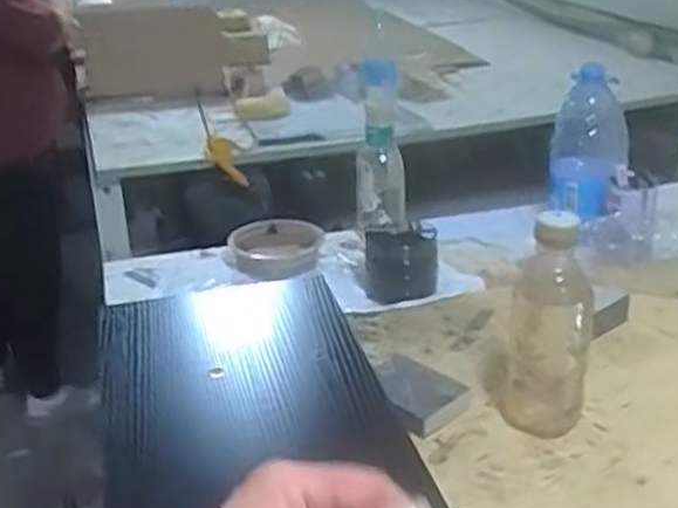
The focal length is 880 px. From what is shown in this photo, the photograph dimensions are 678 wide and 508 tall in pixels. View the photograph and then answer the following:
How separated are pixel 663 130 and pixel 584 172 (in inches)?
31.86

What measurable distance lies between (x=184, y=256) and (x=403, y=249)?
0.362 metres

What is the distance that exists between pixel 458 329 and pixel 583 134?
36.4 cm

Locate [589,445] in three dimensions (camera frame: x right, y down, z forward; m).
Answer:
(0.232, 0.177, 0.808)

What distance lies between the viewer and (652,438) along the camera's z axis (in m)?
0.804

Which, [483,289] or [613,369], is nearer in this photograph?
[613,369]

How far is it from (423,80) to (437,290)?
0.886 metres

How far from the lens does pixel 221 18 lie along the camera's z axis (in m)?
2.113

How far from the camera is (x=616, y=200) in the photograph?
3.636 ft

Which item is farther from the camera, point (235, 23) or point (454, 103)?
point (235, 23)

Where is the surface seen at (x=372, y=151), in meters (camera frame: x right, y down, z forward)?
(0.046, -0.139, 1.178)

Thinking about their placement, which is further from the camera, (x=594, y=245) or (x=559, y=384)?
(x=594, y=245)

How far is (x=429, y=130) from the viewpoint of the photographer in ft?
5.612

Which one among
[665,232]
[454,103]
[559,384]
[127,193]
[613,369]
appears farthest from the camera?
[454,103]

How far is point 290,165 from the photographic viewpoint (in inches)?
66.49

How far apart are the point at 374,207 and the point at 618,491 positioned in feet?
1.925

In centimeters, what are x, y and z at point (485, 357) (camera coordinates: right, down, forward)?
(15.6, 11.0, 93.3)

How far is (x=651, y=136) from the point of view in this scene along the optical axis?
1888mm

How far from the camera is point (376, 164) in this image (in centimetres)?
118.8

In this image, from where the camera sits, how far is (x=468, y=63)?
2.032 meters

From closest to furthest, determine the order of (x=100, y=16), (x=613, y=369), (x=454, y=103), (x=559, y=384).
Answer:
1. (x=559, y=384)
2. (x=613, y=369)
3. (x=454, y=103)
4. (x=100, y=16)

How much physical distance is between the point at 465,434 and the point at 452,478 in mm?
65

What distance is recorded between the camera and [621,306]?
99.3 cm
